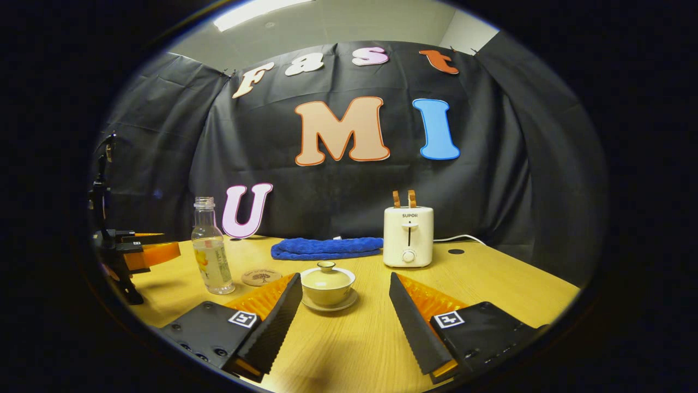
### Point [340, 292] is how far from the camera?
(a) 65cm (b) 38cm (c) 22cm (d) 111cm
(c)

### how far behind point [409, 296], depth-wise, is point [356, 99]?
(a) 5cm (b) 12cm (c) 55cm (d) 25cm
(c)

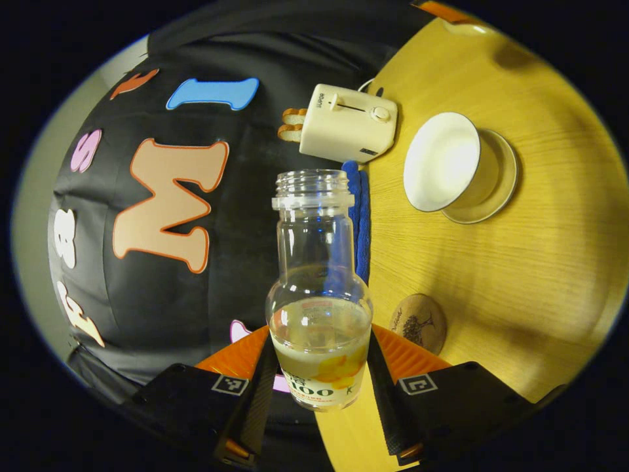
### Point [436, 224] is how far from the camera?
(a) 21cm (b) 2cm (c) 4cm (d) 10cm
(a)

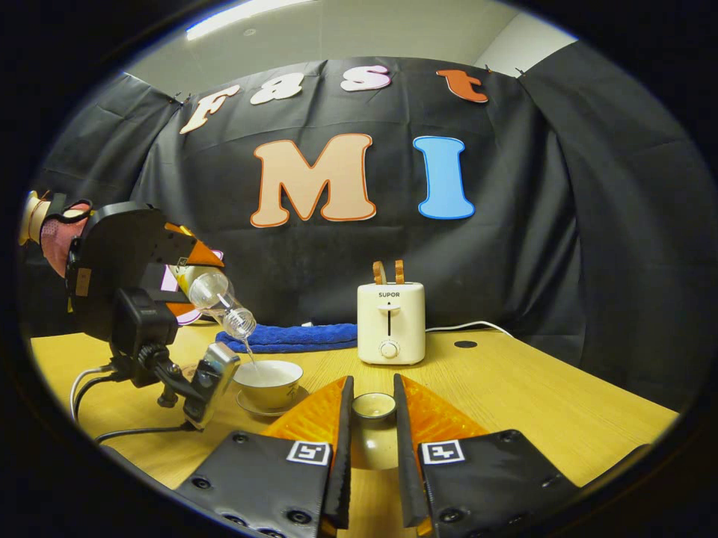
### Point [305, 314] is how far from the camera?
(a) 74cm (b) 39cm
(a)

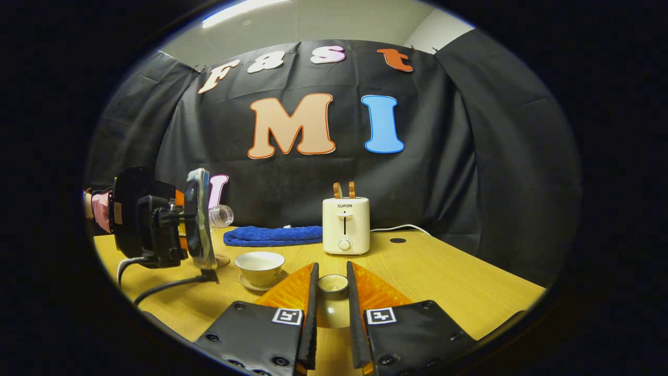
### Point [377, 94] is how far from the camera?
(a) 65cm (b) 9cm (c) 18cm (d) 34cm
(a)

